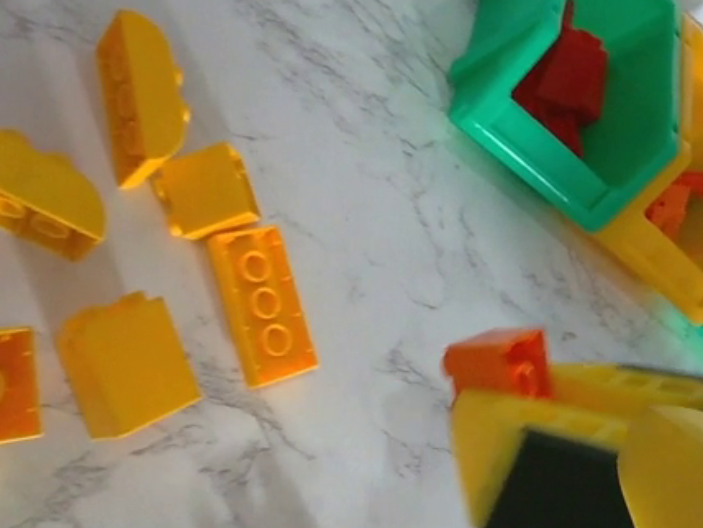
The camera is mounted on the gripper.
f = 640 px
depth offset pixel <536, 54> relative to pixel <675, 381>: 13.3 cm
depth of pixel <117, 445>: 22.8 cm
depth of pixel <361, 163>: 33.9 cm
